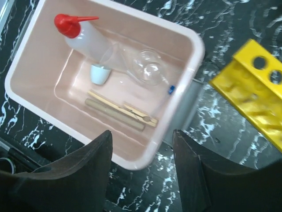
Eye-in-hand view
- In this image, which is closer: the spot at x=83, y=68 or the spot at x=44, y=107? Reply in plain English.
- Of the spot at x=83, y=68 and the spot at x=44, y=107, the one in front from the camera's view is the spot at x=44, y=107.
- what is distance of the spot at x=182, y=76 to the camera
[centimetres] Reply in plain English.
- Along the camera's viewing axis, the spot at x=182, y=76 is 26.0 cm out.
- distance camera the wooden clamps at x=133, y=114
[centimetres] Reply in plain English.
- The distance between the lens and the wooden clamps at x=133, y=114 is 41.5 cm.
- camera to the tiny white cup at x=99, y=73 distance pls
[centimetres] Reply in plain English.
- Seen from the camera, the tiny white cup at x=99, y=73 lies at a depth of 41.7 cm.
